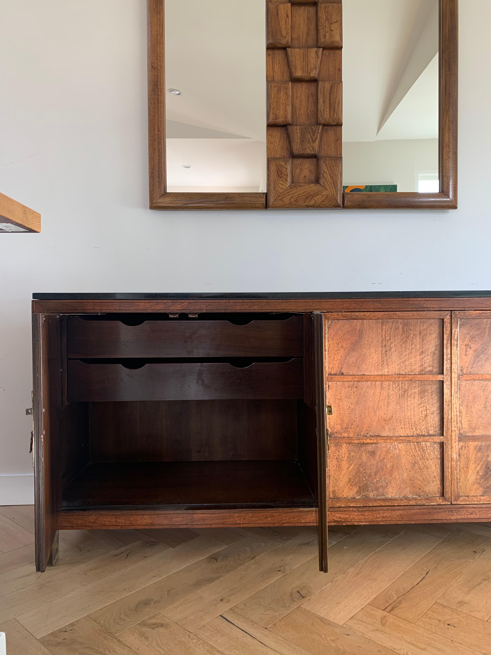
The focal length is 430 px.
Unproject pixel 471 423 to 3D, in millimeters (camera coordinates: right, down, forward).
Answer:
(635, 269, 1218)

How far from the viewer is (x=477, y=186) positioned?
170cm

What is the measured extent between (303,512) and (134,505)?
47cm

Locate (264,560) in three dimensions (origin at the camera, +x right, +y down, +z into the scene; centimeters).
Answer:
(5, 66, 123)

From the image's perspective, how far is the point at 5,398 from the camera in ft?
5.49

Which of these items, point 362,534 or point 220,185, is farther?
point 220,185

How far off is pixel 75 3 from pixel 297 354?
1571mm

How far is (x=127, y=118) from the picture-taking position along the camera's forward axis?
1664 millimetres

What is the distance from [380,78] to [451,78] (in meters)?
0.27

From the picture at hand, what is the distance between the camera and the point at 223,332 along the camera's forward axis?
1239 mm

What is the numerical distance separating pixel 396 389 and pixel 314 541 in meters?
0.54

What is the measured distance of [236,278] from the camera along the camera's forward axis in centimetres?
170

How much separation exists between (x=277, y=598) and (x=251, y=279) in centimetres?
106

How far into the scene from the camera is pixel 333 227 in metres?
1.70

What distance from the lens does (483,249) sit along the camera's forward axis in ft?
5.61

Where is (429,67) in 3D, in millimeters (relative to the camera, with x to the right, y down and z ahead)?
(712, -1004, 1674)

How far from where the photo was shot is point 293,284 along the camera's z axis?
67.0 inches

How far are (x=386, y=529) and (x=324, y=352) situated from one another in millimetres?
677

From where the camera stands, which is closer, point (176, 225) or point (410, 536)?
point (410, 536)

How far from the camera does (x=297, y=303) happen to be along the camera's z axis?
1190 mm

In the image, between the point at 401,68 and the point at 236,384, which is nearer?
the point at 236,384
